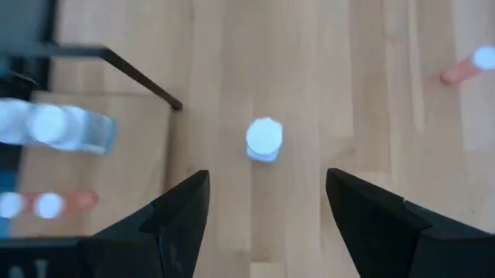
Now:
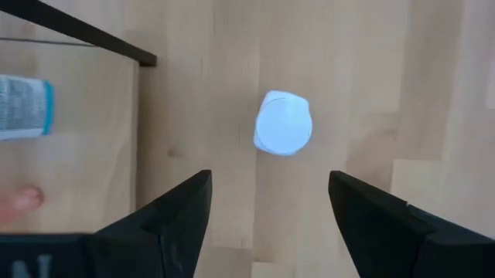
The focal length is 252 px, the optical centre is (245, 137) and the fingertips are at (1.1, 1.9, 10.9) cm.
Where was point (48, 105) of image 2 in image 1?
[111, 133]
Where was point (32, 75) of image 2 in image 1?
[105, 114]
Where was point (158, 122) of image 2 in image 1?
[180, 149]
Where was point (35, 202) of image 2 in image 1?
[91, 201]
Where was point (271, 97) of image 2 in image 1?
[256, 121]
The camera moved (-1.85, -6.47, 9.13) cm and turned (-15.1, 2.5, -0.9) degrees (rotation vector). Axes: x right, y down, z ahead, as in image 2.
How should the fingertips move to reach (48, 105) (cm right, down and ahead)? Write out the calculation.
Match in image 1: (111, 133)
Lens distortion: small
Corrected for the turn = (111, 133) rotated by (15.1, -2.5, 0.9) degrees = (91, 61)
Shift in y = 61 − 105 = -44 px
Pixels from centre = 61 − 137 = -76 px
Depth = (focal length × move down − pixels from centre × move ahead) / shift = (252 × (-6.47) − (-76) × 9.13) / (-44) = (-1630.44 − (-693.88)) / (-44) = -936.56 / (-44) = 21.3 cm
Right of the camera ≈ -16.9 cm
Down from the camera ≈ -2.8 cm
Offset = (right, down, depth) − fingertips = (-16.9, -2.8, 21.3) − (1.1, 1.9, 10.9) = (-18.0, -4.7, 10.4) cm
Between the fingers? no
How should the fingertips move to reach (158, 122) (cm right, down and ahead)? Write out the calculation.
Match in image 1: (180, 149)
Lens distortion: small
Corrected for the turn = (180, 149) rotated by (15.1, -2.5, 0.9) degrees = (167, 80)
Shift in y = 80 − 122 = -42 px
Pixels from centre = 80 − 137 = -57 px
Depth = (focal length × move down − pixels from centre × move ahead) / shift = (252 × (-6.47) − (-57) × 9.13) / (-42) = (-1630.44 − (-520.41)) / (-42) = -1110.03 / (-42) = 26.4 cm
Right of the camera = (x − centre x) × depth / focal length = (158 − 245) × 26.4 / 252 = -9.1 cm
Down from the camera = (y − centre y) × depth / focal length = (122 − 137) × 26.4 / 252 = -1.6 cm
Offset = (right, down, depth) − fingertips = (-9.1, -1.6, 26.4) − (1.1, 1.9, 10.9) = (-10.2, -3.5, 15.5) cm
Between the fingers? no
